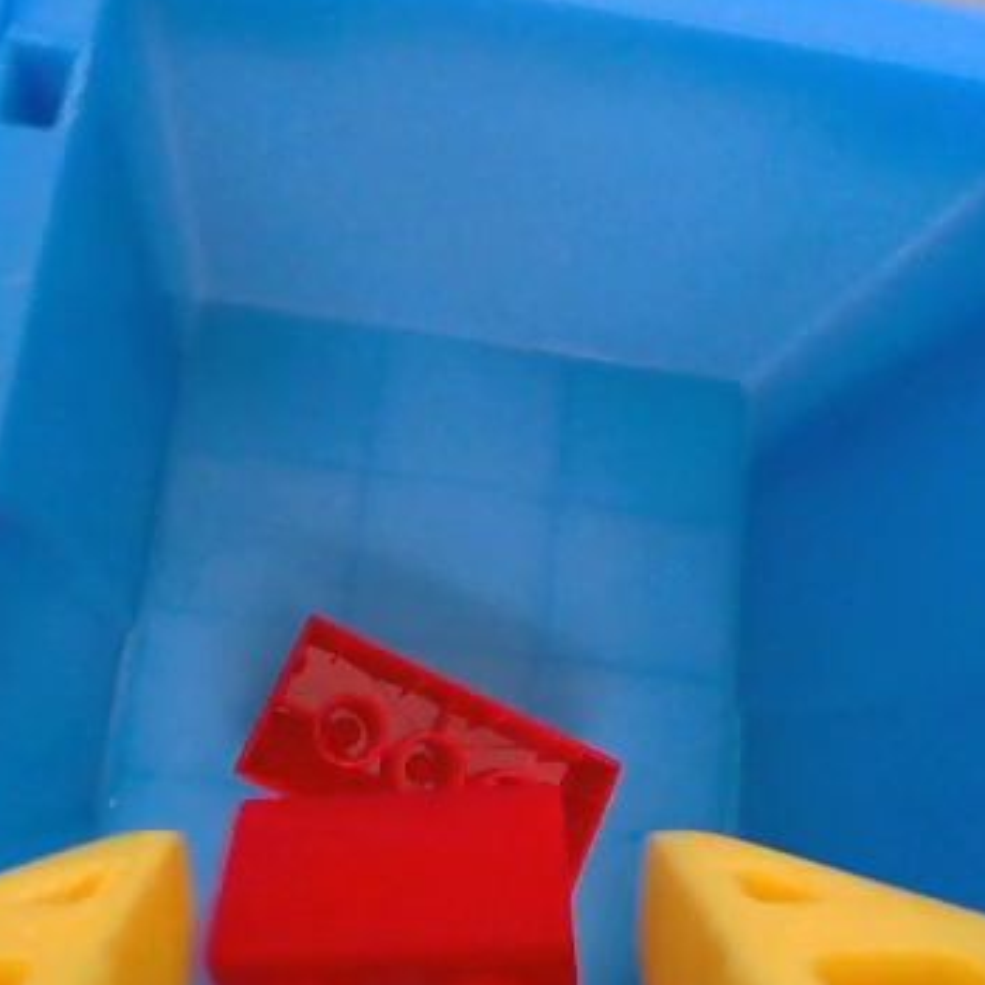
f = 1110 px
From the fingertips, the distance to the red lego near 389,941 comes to 0.2 in.
